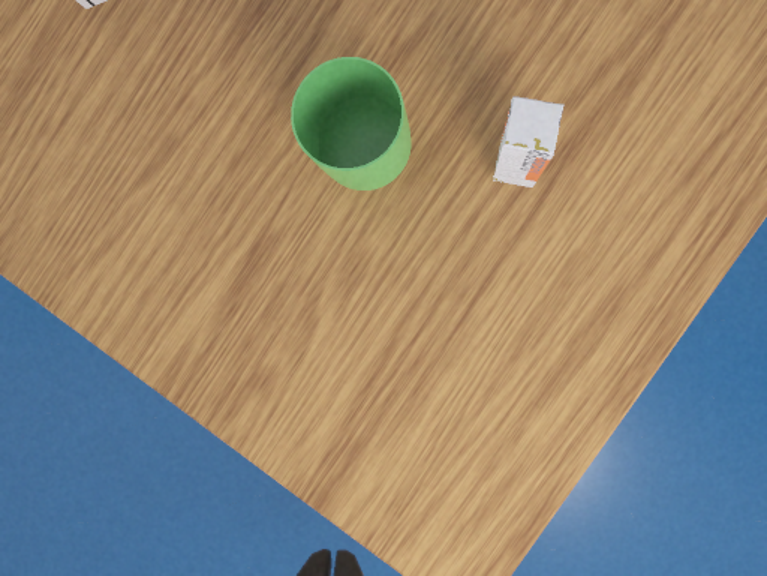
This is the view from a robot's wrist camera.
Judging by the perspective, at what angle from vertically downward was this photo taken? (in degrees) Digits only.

7

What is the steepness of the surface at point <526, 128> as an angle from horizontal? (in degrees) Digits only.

0

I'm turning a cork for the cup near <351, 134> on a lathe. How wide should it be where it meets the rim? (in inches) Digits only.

2

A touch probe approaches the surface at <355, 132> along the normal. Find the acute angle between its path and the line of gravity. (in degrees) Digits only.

0

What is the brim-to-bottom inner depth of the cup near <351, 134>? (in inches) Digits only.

2

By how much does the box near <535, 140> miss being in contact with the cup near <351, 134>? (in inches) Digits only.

2

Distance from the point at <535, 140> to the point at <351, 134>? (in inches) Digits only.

5

